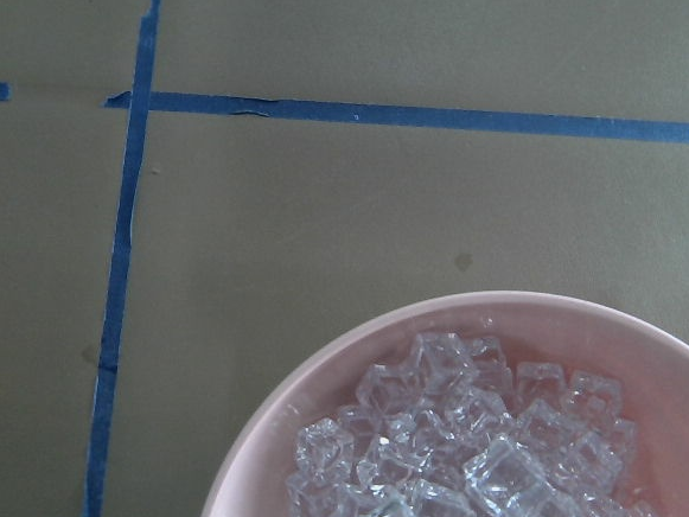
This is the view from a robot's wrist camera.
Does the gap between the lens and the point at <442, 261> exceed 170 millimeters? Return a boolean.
True
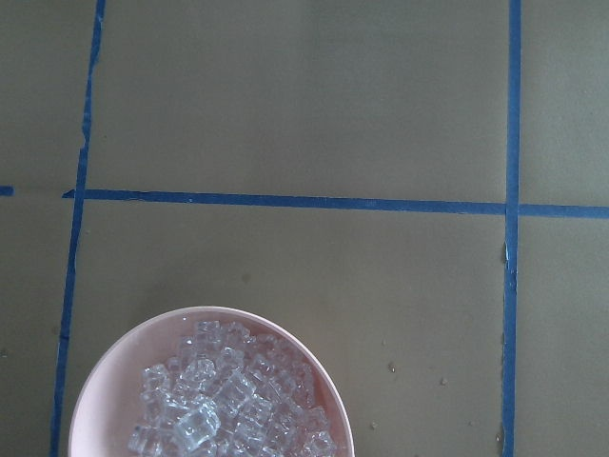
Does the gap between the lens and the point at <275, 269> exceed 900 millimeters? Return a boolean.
False
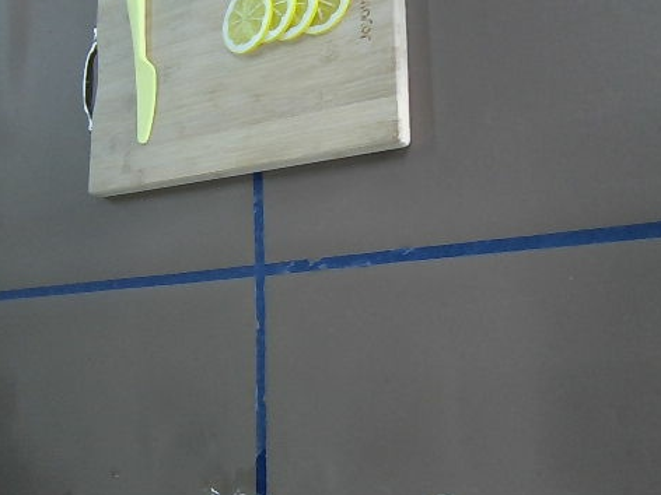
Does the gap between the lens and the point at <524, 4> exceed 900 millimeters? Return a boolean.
False
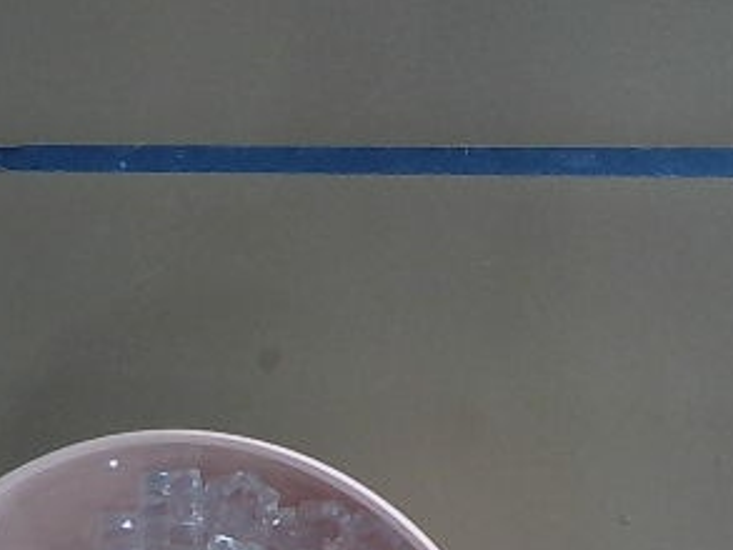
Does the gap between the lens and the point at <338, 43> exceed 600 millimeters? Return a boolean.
False
